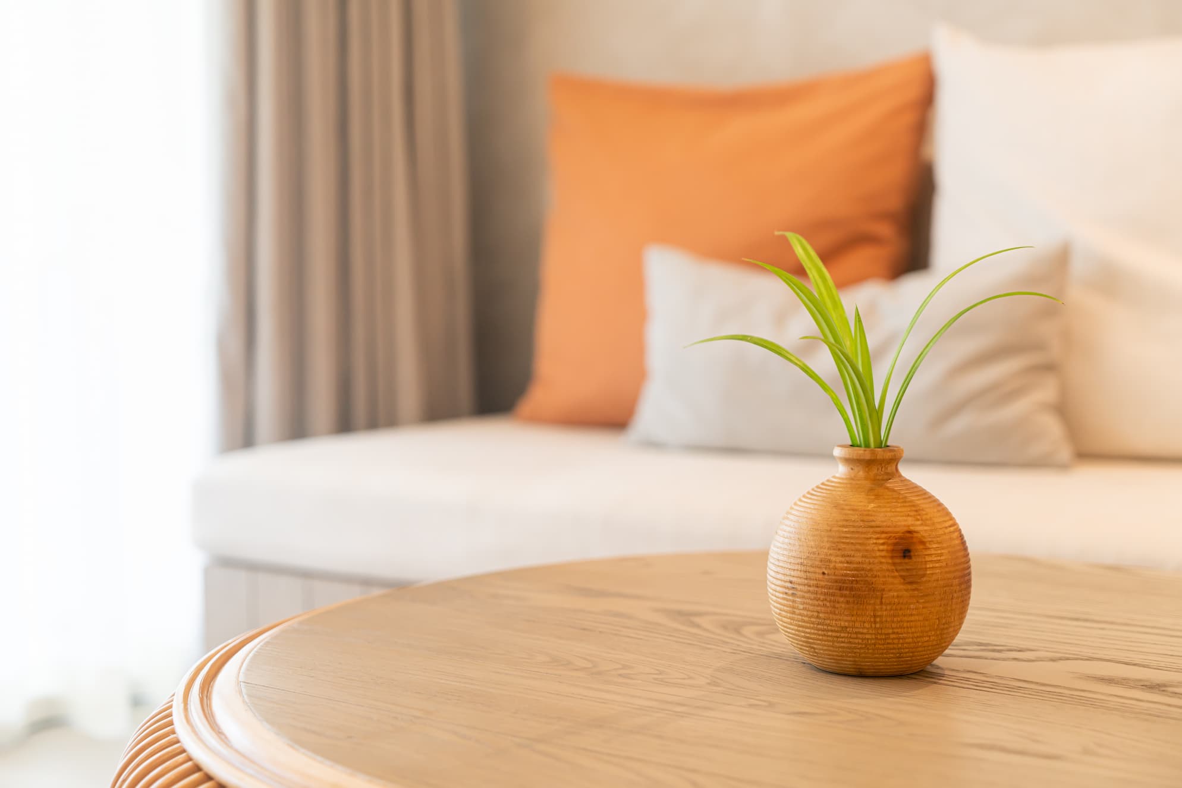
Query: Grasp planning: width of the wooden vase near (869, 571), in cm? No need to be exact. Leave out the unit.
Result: 12
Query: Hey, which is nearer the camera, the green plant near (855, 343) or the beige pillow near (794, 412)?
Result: green plant
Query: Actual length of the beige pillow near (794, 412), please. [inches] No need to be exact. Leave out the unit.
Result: 17
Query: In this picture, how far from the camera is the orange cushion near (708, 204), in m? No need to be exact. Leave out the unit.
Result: 2.06
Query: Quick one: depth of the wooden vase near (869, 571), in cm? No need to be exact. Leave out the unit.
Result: 102
